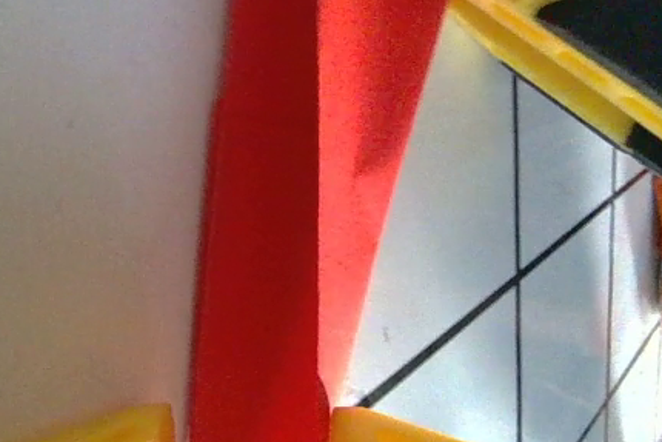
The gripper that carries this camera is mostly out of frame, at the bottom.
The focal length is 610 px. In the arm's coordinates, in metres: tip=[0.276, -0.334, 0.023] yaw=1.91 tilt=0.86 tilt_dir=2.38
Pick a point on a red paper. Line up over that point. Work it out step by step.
Red paper: at (334, 17)
Spot straight below the gripper: (211, 417)
Gap right in the image: about 0.027 m
Gap up in the image: about 0.067 m
Image right, in the arm's axes = (cos(yaw), sin(yaw)) = (cos(1.91), sin(1.91)) = (-0.333, 0.943)
Image up, in the arm's axes = (-sin(yaw), cos(yaw)) = (-0.943, -0.333)
Move = gap right * image right + gap up * image up = 0.027 * (-0.333, 0.943) + 0.067 * (-0.943, -0.333) = (-0.072, 0.003) m
New position = tip + move = (0.276, -0.334) + (-0.072, 0.003) = (0.204, -0.331) m
Length of the move = sqrt((-0.072)^2 + 0.003^2) = 0.072 m
Lined up already (within 0.02 m)? 0.072 >= 0.02, so no
